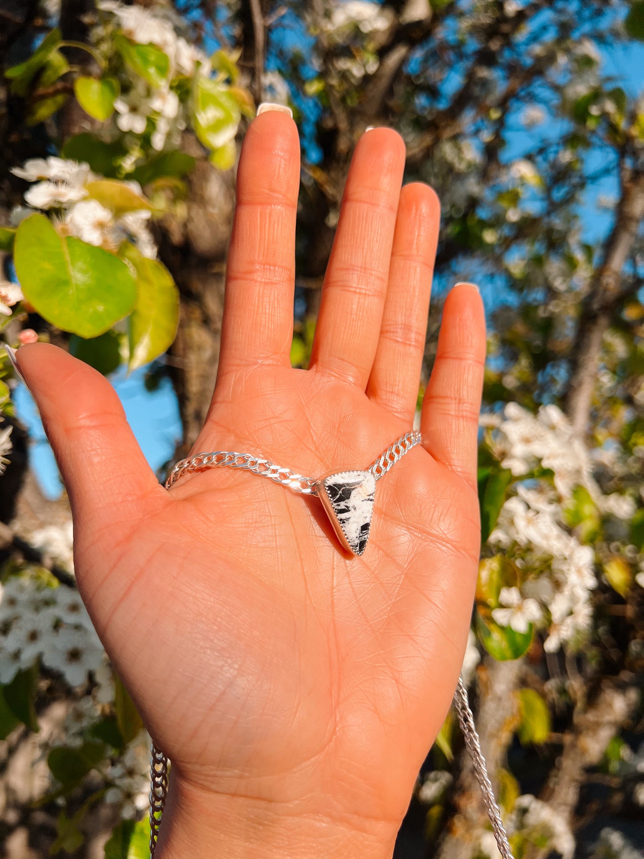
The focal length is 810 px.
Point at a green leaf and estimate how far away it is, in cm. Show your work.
Position in the image: (151, 309)
Edge pixels: (150, 259), (152, 360)
Apparent size = sqrt((152 - 150)**2 + (360 - 259)**2) = 101 px
True size ~ 3.7 cm
Distance from the camera = focal length * true size / apparent size = 810 * 3.7 / 101 = 29.7 cm
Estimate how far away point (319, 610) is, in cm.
26.5
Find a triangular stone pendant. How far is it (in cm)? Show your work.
Position in the image: (350, 506)
Edge pixels: (344, 471), (356, 554)
Apparent size = sqrt((356 - 344)**2 + (554 - 471)**2) = 84 px
True size ~ 2.8 cm
Distance from the camera = focal length * true size / apparent size = 810 * 2.8 / 84 = 27.0 cm
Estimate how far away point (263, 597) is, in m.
0.252
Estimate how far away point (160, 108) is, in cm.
33.5
